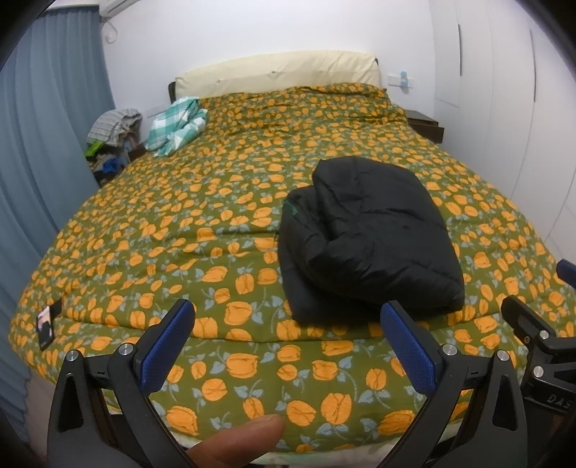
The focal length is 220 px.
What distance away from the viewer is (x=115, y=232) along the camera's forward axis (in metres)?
0.557

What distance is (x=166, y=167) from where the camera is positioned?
3.049 ft

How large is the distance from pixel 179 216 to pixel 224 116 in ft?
3.376

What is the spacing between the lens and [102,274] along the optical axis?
1.381 ft

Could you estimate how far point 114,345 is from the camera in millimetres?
271

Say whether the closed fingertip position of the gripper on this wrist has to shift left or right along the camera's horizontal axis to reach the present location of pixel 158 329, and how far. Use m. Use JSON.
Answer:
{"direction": "left", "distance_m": 0.055}

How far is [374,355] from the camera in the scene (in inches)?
10.12

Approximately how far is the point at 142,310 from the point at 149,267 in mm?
127

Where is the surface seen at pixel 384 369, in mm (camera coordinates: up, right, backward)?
(-168, 126, -233)

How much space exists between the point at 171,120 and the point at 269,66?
791 millimetres

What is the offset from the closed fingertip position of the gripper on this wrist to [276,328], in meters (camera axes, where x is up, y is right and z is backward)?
(-0.101, -0.016, -0.192)

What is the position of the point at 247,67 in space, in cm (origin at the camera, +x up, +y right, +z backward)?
(125.2, -28.8, -125.0)

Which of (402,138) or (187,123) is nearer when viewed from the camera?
(402,138)

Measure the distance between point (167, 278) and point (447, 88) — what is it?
220.9cm

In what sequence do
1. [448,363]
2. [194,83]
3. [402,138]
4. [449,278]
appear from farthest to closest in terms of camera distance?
[194,83]
[402,138]
[449,278]
[448,363]

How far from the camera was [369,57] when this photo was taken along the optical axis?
45.87 inches

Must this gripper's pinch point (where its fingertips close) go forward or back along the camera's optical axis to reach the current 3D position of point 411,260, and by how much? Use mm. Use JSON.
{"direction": "forward", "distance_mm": 94}

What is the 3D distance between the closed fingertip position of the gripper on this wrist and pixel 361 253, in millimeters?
114

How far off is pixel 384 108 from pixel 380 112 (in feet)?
0.193

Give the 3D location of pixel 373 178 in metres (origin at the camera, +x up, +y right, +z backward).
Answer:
(0.101, 0.145, -0.342)

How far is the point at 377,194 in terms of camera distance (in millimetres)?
318

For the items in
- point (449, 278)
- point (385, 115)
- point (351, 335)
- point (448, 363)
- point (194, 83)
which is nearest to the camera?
point (448, 363)

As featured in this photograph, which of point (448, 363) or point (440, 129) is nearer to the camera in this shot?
point (448, 363)

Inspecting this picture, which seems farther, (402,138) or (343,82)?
(343,82)

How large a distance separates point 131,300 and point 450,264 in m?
0.556

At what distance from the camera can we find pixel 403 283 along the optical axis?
21.4 cm

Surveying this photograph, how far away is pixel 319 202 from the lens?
1.057 feet
